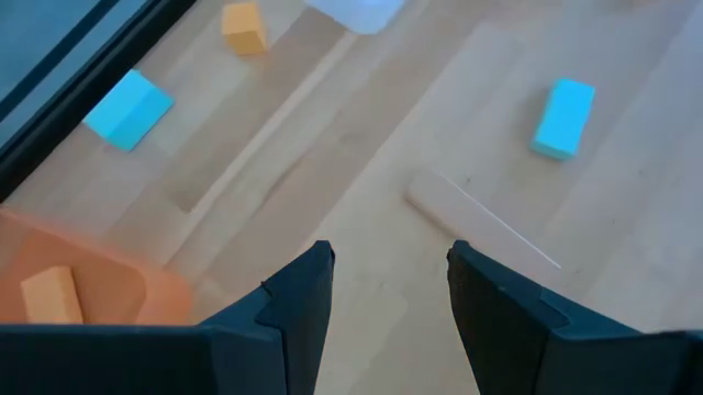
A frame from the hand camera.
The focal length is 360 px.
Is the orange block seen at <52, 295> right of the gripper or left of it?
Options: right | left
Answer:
left
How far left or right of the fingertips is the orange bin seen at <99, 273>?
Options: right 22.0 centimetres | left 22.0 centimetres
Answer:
left 22.0 centimetres
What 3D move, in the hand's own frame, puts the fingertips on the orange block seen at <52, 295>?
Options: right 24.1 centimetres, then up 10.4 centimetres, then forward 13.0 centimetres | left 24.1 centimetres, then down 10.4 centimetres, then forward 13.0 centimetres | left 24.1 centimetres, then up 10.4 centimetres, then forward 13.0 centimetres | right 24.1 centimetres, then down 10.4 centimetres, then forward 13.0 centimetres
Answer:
left 24.1 centimetres, then down 10.4 centimetres, then forward 13.0 centimetres
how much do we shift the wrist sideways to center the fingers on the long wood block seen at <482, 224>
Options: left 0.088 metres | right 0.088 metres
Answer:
right 0.088 metres
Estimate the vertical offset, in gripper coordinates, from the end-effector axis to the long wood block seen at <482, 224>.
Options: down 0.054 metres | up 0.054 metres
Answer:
down 0.054 metres
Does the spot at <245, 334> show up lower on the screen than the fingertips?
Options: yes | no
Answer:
yes
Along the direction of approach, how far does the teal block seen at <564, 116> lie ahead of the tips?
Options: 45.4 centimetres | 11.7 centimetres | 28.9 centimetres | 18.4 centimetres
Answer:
18.4 centimetres
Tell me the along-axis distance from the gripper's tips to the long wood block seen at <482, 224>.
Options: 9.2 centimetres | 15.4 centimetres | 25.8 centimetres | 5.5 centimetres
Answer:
15.4 centimetres
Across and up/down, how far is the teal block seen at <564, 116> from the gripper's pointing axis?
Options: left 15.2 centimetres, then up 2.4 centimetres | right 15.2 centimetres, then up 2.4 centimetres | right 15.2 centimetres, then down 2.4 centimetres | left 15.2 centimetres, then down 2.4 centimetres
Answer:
right 15.2 centimetres, then up 2.4 centimetres
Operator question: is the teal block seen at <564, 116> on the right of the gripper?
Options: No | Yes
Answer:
Yes
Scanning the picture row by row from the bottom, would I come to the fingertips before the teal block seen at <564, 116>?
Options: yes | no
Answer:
yes
